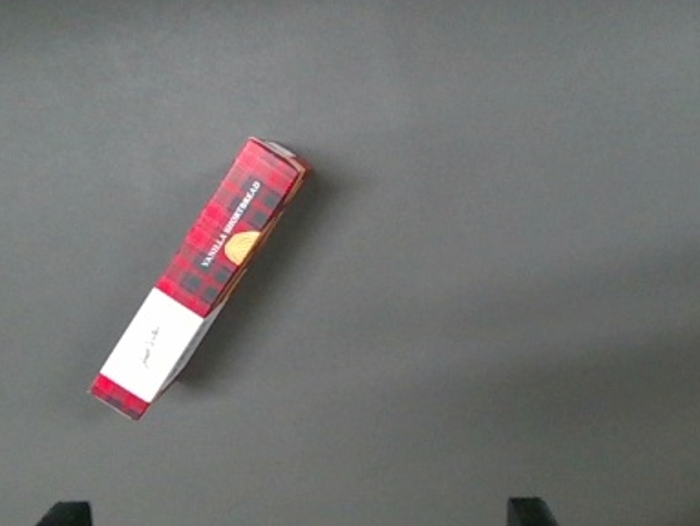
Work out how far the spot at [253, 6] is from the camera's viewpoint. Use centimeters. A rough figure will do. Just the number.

53

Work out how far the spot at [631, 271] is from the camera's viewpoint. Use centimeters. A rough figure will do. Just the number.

56

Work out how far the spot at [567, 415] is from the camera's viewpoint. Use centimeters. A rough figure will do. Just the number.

57

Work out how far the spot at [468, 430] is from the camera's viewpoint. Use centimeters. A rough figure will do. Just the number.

58

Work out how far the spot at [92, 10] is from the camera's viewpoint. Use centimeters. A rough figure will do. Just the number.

53

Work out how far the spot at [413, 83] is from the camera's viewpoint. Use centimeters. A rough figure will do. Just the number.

54

